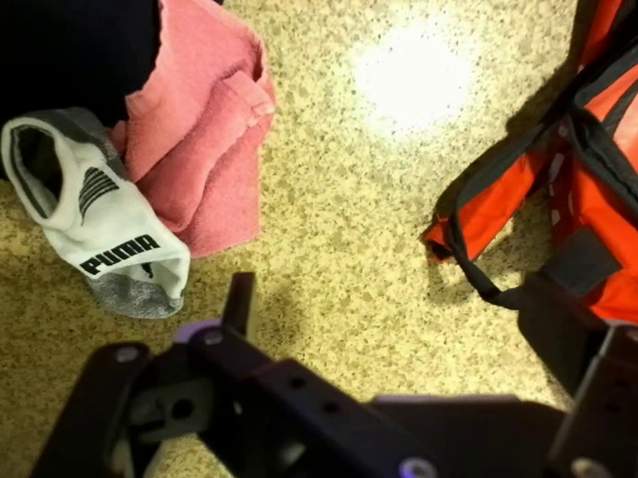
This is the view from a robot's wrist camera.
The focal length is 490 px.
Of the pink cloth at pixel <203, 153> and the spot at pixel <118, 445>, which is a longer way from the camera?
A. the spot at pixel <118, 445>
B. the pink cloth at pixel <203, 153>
B. the pink cloth at pixel <203, 153>
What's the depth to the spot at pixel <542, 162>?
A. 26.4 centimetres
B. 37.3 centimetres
B. 37.3 centimetres
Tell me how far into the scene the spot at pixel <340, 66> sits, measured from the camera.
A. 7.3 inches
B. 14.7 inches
B. 14.7 inches
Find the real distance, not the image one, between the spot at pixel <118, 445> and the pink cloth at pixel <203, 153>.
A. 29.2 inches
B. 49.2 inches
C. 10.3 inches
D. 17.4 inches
C. 10.3 inches
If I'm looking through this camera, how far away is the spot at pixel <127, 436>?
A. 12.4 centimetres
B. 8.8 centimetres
B. 8.8 centimetres
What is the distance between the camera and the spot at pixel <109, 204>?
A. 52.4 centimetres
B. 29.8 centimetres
B. 29.8 centimetres
